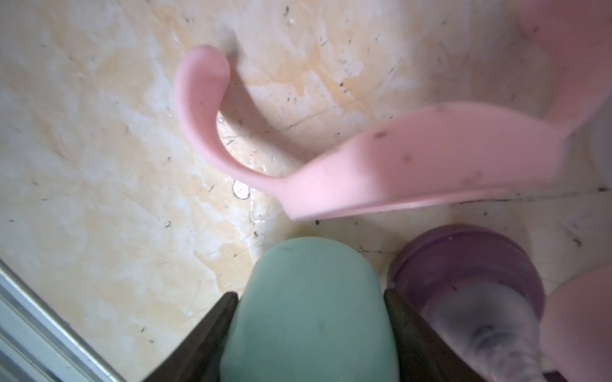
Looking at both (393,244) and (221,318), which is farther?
(393,244)

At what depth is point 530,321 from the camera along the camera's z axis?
0.084 m

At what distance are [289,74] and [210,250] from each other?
0.092 meters

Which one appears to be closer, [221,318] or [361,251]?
[221,318]

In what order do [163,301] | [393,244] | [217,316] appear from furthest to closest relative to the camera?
1. [163,301]
2. [393,244]
3. [217,316]

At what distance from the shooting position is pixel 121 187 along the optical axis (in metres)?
0.109

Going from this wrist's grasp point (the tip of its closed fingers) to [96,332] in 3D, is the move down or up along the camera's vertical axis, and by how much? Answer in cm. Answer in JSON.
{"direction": "down", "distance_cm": 3.9}

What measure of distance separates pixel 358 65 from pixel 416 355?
0.100 m

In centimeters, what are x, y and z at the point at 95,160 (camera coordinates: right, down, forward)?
(-10.5, -1.3, 10.5)

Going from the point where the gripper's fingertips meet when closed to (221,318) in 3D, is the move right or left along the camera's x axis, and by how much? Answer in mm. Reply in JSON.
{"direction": "left", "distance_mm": 33}

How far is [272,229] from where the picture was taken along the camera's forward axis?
0.363 feet

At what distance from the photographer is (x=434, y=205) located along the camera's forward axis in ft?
0.331

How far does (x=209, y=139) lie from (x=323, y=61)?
5.3 centimetres

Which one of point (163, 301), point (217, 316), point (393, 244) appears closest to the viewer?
point (217, 316)

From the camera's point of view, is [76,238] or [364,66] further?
[76,238]

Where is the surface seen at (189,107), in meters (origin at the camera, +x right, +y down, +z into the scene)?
(-0.040, -0.025, 0.072)

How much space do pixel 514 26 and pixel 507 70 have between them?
0.014 m

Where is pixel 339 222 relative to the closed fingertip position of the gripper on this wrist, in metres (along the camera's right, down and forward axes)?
(0.015, -0.034, 0.012)

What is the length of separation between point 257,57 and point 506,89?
10.0 centimetres

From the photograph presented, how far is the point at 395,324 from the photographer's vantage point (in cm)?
8.6

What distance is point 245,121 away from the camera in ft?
0.312

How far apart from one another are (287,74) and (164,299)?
5.45 inches

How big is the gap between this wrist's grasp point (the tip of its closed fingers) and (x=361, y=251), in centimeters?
3.7

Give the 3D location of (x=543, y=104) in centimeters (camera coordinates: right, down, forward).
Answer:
(9.4, -3.1, 8.6)

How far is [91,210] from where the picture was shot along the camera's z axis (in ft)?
0.375

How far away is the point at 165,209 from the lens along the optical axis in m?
0.111

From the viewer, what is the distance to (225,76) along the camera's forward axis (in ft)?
0.281
